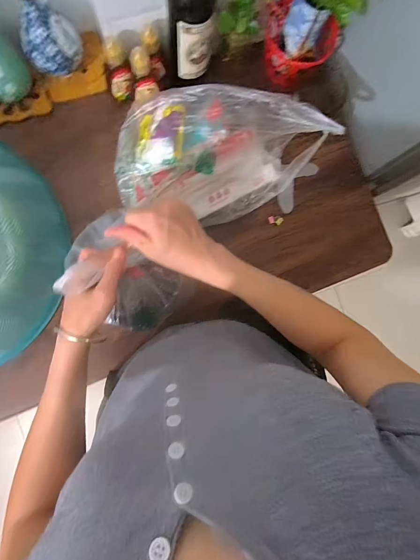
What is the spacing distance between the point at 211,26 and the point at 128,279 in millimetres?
465

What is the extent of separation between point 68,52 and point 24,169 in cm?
23.9

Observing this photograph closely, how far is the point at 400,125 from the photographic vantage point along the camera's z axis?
2.112 feet

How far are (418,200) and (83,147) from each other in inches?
58.32

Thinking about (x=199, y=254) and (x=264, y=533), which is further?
(x=199, y=254)

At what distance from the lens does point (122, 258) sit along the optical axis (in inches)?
14.23

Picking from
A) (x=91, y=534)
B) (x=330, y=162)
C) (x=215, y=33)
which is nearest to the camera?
(x=91, y=534)

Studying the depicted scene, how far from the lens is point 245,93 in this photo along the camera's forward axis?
0.52 meters

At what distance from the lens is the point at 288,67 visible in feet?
2.02

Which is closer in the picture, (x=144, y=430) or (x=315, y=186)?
(x=144, y=430)

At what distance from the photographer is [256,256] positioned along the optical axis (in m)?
0.65

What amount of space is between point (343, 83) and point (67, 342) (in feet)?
2.49

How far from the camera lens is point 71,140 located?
617 millimetres

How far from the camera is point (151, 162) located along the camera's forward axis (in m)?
0.54

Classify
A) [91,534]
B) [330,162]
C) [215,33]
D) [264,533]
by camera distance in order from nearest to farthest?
[264,533]
[91,534]
[215,33]
[330,162]

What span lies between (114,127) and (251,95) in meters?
0.31

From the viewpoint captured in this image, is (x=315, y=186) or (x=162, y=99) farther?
(x=315, y=186)

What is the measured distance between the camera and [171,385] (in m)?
0.28

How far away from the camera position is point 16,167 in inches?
21.86

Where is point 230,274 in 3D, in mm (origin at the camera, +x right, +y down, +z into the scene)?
(25, -7, 350)

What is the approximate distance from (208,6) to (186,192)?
0.979 ft

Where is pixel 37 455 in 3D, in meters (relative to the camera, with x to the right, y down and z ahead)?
(-0.198, 0.200, 0.328)

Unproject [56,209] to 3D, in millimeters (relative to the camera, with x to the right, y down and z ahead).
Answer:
(-328, -151, 615)
